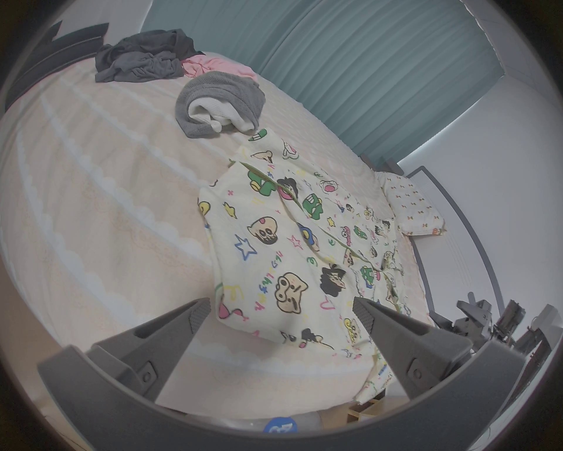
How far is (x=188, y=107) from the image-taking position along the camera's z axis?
0.175 metres

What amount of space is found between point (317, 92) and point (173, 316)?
5.425 feet

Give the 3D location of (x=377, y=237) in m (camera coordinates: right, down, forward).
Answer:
(0.298, 0.038, 0.419)

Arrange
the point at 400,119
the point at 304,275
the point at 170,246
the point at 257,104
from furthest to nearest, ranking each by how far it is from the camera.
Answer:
the point at 400,119 > the point at 257,104 > the point at 304,275 > the point at 170,246

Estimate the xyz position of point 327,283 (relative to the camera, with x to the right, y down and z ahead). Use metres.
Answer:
(0.067, 0.084, 0.209)

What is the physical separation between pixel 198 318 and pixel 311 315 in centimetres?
13.7

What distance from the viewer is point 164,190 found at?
0.140 m

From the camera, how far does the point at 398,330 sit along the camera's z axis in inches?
1.82

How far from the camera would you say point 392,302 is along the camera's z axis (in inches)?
11.27

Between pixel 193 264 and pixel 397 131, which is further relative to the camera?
pixel 397 131

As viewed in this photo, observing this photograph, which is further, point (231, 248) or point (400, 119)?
point (400, 119)

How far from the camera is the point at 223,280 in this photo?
4.97 inches

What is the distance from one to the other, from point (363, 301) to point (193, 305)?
100 mm

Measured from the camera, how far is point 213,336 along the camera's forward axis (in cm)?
10.5

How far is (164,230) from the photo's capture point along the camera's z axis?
0.123 m

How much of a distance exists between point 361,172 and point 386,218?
0.338 metres

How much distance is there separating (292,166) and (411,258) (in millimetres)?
867

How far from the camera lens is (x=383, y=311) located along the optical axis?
63mm

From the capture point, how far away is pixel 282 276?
0.574ft

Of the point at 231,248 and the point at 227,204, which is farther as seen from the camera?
the point at 227,204

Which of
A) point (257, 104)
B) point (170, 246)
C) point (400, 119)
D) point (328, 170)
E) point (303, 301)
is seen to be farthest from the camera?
point (400, 119)

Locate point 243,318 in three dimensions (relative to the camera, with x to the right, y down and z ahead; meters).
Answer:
(-0.034, 0.084, 0.123)

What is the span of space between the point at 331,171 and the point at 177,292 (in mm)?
500
